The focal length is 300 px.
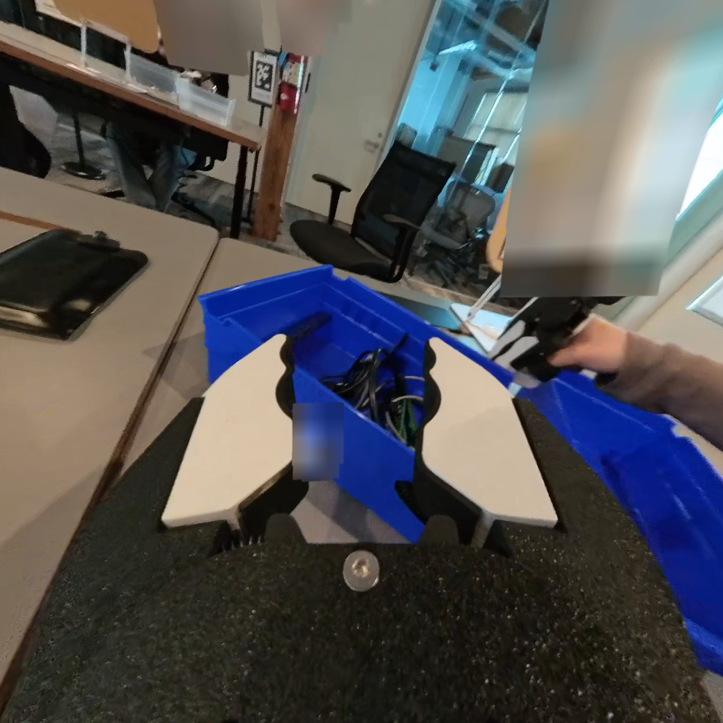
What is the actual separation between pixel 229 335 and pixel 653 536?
0.546 meters

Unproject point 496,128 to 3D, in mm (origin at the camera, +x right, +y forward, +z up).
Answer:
(1569, 3535, 2710)

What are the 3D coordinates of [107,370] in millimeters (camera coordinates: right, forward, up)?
(-234, 279, -8)

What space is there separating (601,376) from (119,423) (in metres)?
0.488

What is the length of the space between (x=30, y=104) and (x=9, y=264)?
7.236 ft

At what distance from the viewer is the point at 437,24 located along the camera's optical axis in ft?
9.459

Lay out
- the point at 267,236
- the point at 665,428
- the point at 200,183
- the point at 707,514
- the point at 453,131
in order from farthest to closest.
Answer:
the point at 453,131 > the point at 200,183 > the point at 267,236 > the point at 665,428 > the point at 707,514

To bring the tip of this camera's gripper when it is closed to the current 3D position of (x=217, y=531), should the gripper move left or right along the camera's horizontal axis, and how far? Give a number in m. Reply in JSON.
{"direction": "left", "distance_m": 0.026}

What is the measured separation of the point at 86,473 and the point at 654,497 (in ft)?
2.033

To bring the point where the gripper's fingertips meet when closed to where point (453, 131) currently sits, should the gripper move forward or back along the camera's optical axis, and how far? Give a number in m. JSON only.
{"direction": "forward", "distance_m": 3.366}

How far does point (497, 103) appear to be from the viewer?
11.330ft

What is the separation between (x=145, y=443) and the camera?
25.0 cm

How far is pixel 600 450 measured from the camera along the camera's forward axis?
48.8cm

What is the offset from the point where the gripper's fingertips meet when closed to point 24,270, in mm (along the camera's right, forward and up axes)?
(-349, 172, 84)

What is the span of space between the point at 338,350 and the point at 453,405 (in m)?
0.355

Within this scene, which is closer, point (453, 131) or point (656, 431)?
point (656, 431)

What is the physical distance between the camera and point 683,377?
303 millimetres

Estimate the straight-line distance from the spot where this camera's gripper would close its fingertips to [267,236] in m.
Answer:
2.667

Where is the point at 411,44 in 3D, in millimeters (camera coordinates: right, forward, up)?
(484, 2920, 3050)

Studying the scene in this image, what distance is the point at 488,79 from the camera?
3307 mm

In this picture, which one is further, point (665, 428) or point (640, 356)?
point (665, 428)

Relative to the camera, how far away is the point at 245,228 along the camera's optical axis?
99.81 inches

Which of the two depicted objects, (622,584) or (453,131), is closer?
(622,584)

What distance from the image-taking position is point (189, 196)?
266.7cm

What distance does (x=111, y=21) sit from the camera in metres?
1.161

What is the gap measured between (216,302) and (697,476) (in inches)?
22.90

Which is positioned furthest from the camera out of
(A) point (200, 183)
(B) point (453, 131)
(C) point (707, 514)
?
(B) point (453, 131)
